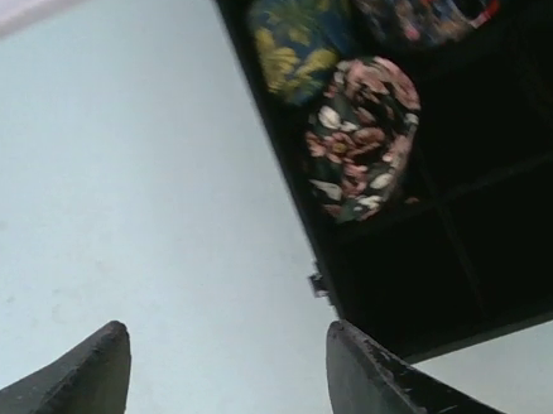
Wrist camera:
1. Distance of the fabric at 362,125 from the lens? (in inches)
13.3
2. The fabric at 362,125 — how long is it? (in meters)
0.103
